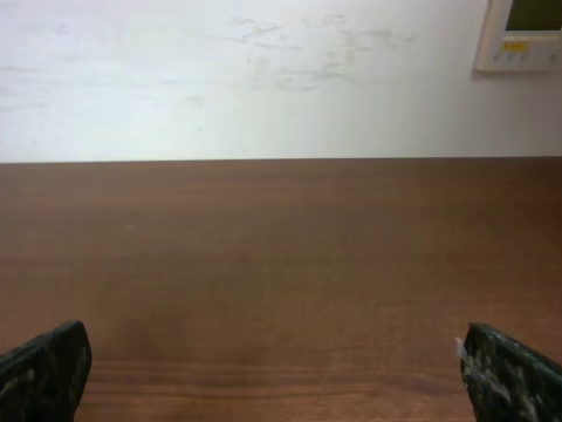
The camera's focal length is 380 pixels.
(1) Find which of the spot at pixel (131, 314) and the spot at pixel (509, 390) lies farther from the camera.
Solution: the spot at pixel (131, 314)
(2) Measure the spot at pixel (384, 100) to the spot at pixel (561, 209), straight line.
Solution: 28.4 centimeters
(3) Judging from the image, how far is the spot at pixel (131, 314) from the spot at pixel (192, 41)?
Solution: 39.0 centimeters
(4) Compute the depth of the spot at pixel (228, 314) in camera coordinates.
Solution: 33.2 centimeters
